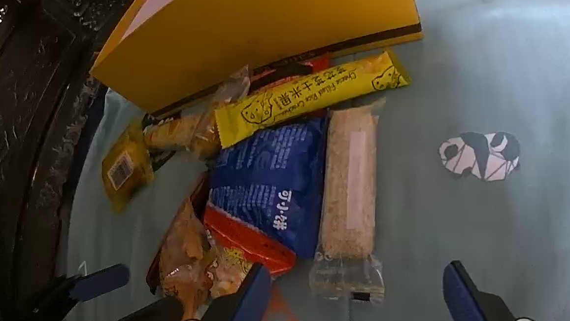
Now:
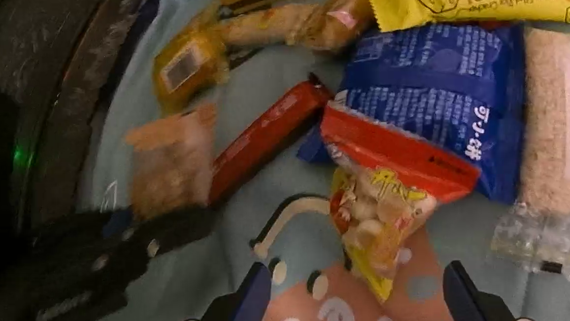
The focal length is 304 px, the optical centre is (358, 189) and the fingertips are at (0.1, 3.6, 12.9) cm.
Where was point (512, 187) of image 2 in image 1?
[314, 242]
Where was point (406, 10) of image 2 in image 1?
[237, 127]
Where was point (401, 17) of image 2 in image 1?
[234, 133]
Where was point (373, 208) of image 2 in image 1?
[225, 270]
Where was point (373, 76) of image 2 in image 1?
[223, 178]
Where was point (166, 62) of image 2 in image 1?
[110, 166]
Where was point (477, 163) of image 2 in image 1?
[283, 232]
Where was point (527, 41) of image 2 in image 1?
[330, 124]
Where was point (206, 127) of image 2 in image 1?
[143, 218]
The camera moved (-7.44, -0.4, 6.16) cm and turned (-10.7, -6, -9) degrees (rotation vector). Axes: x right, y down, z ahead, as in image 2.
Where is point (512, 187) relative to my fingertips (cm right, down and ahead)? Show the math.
Match in image 1: (314, 242)
Lens distortion: too large to triangulate
Estimated depth ≈ 12.0 cm
Right of the camera ≈ 6.7 cm
Down from the camera ≈ -0.1 cm
Offset = (right, down, depth) - fingertips = (6.7, -0.1, 12.0) - (0.1, 3.6, 12.9) = (6.6, -3.7, -0.9) cm
Between the fingers? no
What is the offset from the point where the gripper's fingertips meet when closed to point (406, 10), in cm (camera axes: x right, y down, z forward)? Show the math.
Match in image 1: (237, 127)
Lens distortion: too large to triangulate
Estimated depth ≈ 12.4 cm
Right of the camera ≈ 2.3 cm
Down from the camera ≈ -8.4 cm
Offset = (right, down, depth) - fingertips = (2.3, -8.4, 12.4) - (0.1, 3.6, 12.9) = (2.2, -12.0, -0.5) cm
Between the fingers? no
